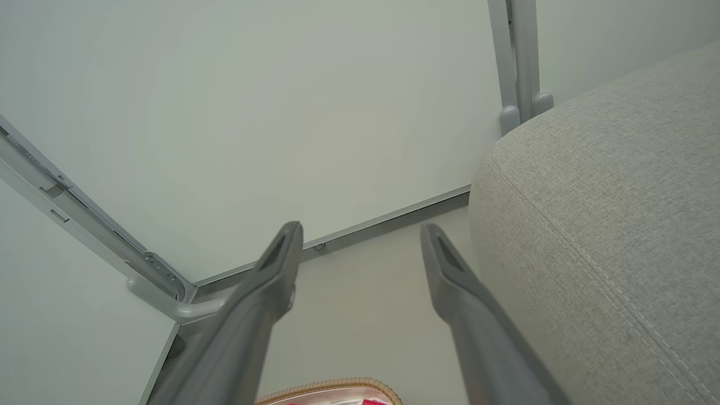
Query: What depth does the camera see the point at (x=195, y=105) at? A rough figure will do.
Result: approx. 0.57 metres
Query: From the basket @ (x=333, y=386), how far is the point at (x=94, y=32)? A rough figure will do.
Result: approx. 0.69 metres
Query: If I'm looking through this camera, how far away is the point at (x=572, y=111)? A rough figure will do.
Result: approx. 0.33 metres
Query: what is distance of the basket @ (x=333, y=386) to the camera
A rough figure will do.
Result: approx. 0.41 metres
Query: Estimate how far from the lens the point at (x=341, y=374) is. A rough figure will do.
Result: approx. 0.57 metres
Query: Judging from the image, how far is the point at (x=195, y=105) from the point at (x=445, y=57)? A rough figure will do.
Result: approx. 0.49 metres
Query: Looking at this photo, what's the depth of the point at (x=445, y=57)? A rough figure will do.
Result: approx. 0.55 metres
